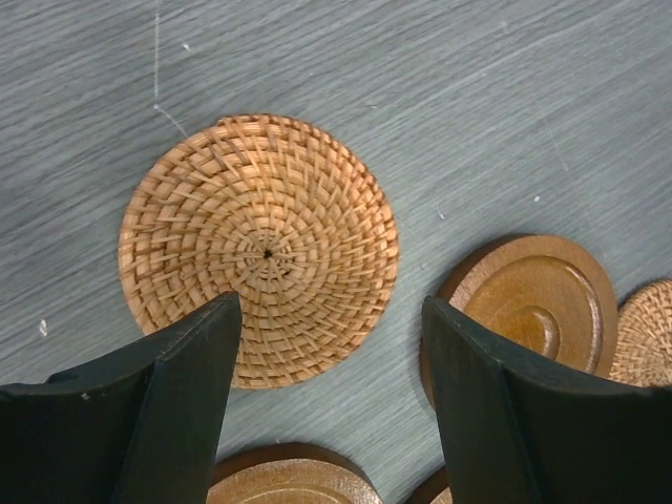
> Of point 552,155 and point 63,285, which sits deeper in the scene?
Point 552,155
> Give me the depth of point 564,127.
Approximately 19.9 centimetres
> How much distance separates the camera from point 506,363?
Approximately 8.2 centimetres
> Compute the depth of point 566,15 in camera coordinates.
Approximately 19.1 centimetres
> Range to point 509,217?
Approximately 19.6 centimetres
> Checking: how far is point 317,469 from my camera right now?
Approximately 17.2 centimetres
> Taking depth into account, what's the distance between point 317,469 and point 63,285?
Approximately 12.2 centimetres
